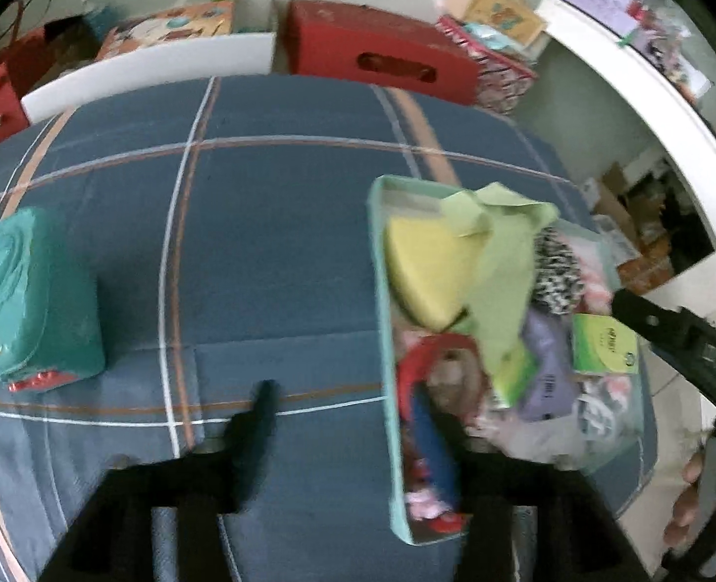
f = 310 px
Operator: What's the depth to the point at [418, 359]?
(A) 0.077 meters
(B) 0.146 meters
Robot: (B) 0.146 meters
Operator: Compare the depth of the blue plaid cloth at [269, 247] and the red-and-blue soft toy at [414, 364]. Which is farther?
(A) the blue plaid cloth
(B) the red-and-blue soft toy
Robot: (A) the blue plaid cloth
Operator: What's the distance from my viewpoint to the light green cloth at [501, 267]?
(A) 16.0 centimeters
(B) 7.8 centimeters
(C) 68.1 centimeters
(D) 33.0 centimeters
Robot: (A) 16.0 centimeters
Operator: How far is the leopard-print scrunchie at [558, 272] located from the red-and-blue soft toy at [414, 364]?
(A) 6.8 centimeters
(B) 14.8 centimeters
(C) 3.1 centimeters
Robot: (B) 14.8 centimeters
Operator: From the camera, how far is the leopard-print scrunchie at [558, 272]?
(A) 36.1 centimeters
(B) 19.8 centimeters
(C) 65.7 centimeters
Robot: (B) 19.8 centimeters
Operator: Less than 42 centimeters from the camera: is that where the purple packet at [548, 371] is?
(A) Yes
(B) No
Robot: (A) Yes
